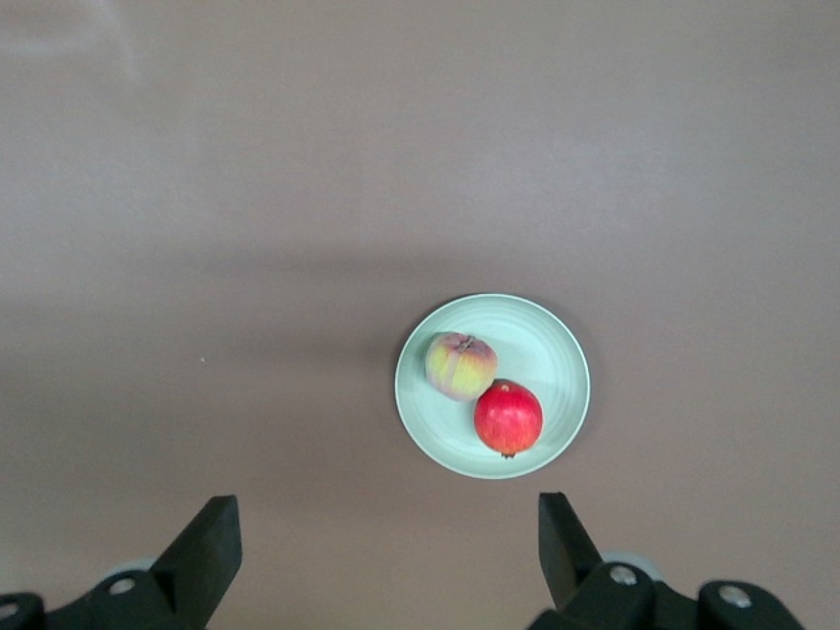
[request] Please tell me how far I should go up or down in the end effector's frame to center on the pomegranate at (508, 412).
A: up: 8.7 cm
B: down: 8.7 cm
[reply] B
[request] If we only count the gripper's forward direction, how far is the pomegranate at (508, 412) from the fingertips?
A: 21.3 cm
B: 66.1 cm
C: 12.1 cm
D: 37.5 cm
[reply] D
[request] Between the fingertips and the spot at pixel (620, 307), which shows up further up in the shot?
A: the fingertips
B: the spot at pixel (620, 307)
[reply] B
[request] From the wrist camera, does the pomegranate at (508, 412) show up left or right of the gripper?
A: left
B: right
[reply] B
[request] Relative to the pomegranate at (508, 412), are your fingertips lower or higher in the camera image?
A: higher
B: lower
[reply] B
